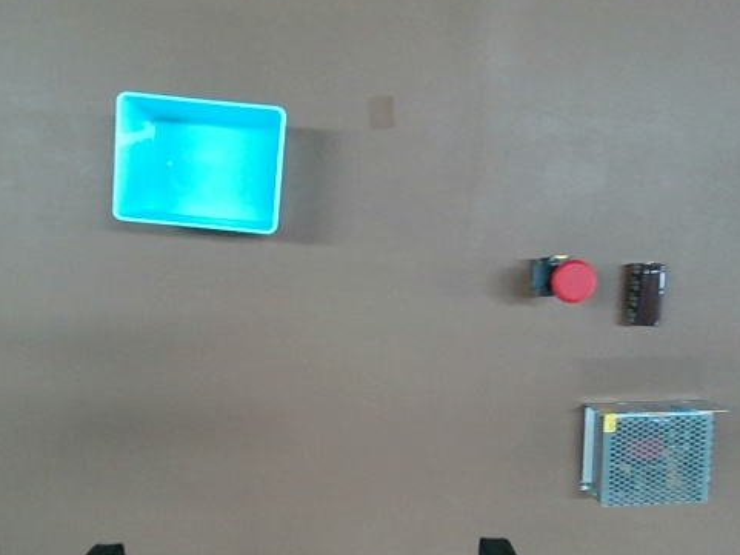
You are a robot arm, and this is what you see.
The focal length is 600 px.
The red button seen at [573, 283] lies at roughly 52.4cm from the camera.
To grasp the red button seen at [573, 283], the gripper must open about 4.1cm.
